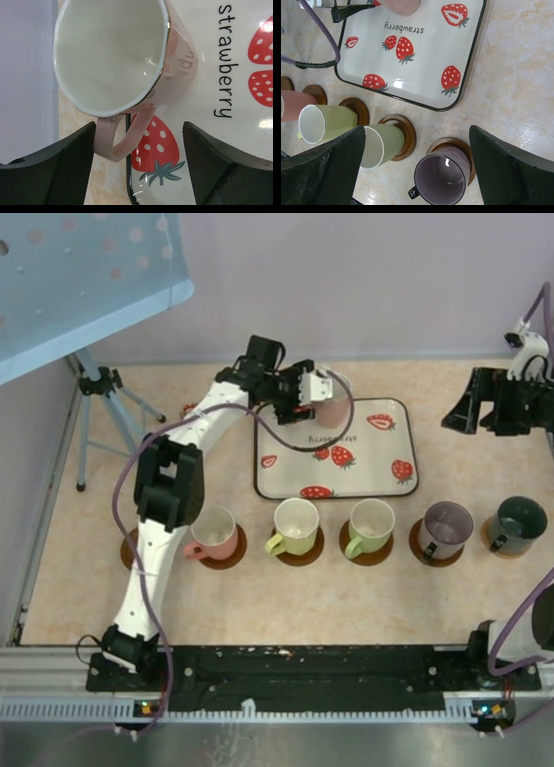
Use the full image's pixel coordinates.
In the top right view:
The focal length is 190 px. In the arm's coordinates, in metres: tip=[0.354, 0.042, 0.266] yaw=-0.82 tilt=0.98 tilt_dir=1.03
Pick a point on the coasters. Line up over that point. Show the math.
Coasters: pixel (409, 132)
Where the gripper would land: (464, 119)
Offset right in the image ≈ -0.123 m
Offset up in the image ≈ -0.030 m
Image right, in the arm's axes = (cos(yaw), sin(yaw)) = (cos(-0.82), sin(-0.82)) = (0.682, -0.731)
Image up, in the arm's axes = (-sin(yaw), cos(yaw)) = (0.731, 0.682)
Move = offset right × image right + offset up × image up = -0.123 × (0.682, -0.731) + (-0.030) × (0.731, 0.682) = (-0.106, 0.069) m
Target = tip + move = (0.354, 0.042) + (-0.106, 0.069) = (0.248, 0.111) m
Distance to move = √((-0.106)² + 0.069²) = 0.126 m
Lined up before the move (within 0.02 m)? 0.126 ≥ 0.02, so no
